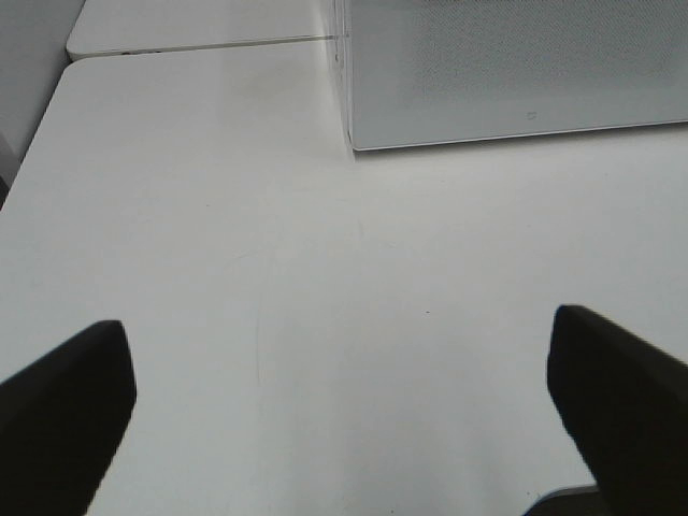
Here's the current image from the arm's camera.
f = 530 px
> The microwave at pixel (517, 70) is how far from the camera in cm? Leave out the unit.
47.7
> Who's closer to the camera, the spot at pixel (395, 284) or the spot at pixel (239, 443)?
spot at pixel (239, 443)
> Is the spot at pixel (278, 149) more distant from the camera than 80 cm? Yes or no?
No.
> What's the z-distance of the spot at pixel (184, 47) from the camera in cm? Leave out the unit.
69.7
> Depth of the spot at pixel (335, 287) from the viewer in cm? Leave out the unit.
43.5
